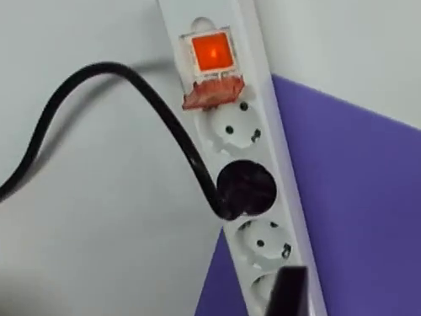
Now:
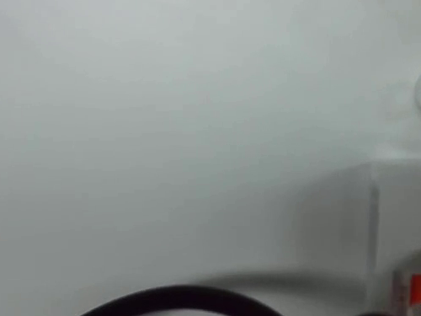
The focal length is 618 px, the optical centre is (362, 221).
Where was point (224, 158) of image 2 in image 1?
[100, 4]
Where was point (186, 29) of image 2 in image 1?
out of view
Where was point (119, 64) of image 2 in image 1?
out of view
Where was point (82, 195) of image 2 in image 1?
[38, 41]
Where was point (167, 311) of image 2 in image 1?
[100, 95]
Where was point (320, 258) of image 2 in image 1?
[166, 48]
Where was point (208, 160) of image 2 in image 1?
[93, 7]
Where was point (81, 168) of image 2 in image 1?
[33, 26]
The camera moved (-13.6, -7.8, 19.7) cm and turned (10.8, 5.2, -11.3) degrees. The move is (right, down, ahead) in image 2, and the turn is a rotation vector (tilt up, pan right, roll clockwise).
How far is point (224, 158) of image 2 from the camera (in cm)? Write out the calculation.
Match in image 1: (100, 4)
Lens distortion: small
Corrected for the turn = (100, 4) rotated by (-10.8, -5.2, 11.3) degrees = (84, 71)
Parallax in x = 84 − 224 = -140 px
Pixels from centre = 84 − 362 = -278 px
Depth = (focal length × move right − pixels from centre × move ahead) / parallax = (618 × (-13.6) − (-278) × 19.7) / (-140) = (-8404.8 − (-5476.6)) / (-140) = -2928.2 / (-140) = 20.9 cm
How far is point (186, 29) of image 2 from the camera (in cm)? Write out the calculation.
Match in image 1: out of view, so can't triangulate
Estimated depth ≈ 20.1 cm
